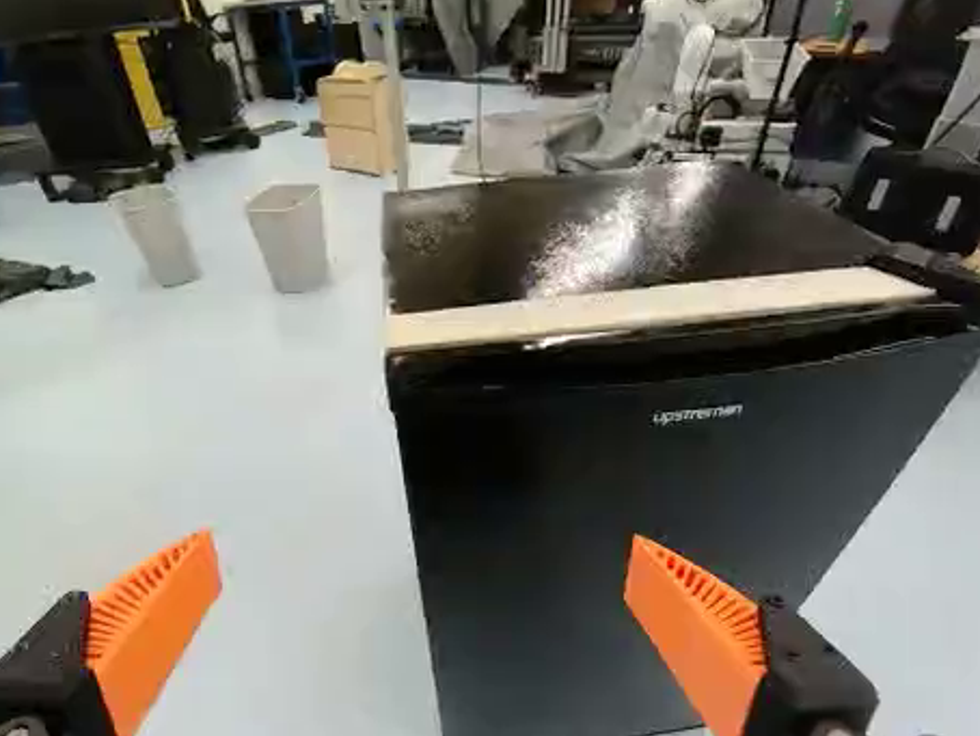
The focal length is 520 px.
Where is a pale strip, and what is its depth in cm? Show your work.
Pixel: (670, 309)
Edges: (388, 335), (907, 281)
Size in pixels = sqrt((907 - 388)**2 + (335 - 281)**2) = 522 px
Physical size ~ 42.2 cm
Depth = focal length * physical size / size in pixels = 520 * 42.2 / 522 = 42.0 cm
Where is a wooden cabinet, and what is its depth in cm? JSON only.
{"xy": [357, 119], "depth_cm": 320.3}
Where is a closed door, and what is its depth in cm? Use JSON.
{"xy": [603, 542], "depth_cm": 50.5}
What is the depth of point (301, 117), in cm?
514.5
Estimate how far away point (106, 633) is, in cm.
12.7
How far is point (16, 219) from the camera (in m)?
3.554
